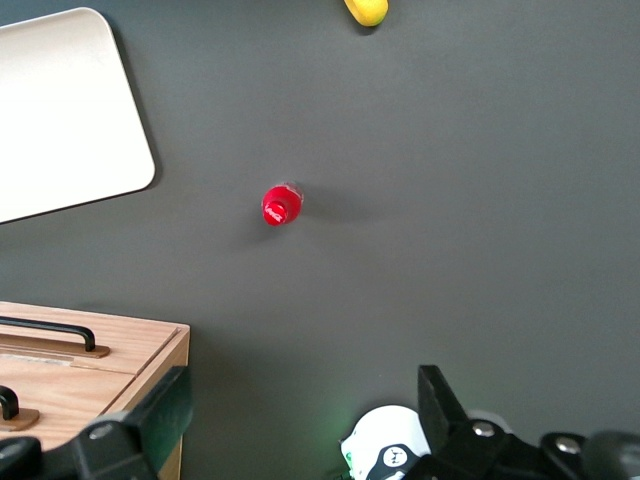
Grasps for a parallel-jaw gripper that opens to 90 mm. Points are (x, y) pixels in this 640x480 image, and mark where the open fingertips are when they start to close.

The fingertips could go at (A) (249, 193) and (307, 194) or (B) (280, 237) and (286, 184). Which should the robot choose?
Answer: B

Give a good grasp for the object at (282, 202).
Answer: [[246, 200], [310, 215]]

